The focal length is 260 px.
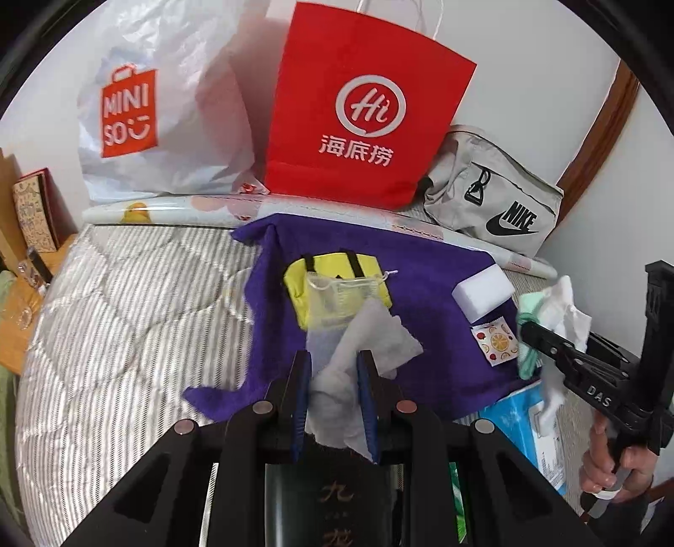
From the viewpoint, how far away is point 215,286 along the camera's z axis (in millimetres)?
244

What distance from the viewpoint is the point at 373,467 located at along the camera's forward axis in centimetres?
13.1

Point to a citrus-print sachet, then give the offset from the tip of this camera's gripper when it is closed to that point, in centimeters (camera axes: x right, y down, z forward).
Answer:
[495, 342], offset (20.6, 2.9, 14.6)

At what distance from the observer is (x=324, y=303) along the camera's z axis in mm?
225

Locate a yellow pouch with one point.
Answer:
[330,264]

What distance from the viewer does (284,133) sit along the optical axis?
0.273 meters

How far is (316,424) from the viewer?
104 mm

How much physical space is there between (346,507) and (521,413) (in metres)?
0.187

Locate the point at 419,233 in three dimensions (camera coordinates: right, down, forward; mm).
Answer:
(115, -78, 323)

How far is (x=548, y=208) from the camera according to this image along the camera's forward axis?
1.196 feet

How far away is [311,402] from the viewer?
105 millimetres

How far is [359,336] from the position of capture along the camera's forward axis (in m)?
0.129

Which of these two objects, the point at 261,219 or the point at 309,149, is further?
the point at 309,149

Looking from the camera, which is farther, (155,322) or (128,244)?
(128,244)

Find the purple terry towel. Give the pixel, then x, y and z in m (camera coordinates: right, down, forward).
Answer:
(429, 269), at (0.127, -0.030, 0.324)

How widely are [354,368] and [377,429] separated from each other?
0.048 meters

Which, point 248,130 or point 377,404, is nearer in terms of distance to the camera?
point 377,404

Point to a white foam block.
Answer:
[485,290]

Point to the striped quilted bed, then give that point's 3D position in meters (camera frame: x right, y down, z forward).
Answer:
[126,302], at (-0.213, 0.010, 0.204)

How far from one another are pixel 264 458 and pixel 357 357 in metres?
0.064

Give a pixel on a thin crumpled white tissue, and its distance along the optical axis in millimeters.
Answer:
(376, 330), 135 millimeters

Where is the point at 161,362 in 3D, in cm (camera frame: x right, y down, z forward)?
(-15.2, 6.2, 18.7)

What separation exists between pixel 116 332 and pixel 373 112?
14.55 inches
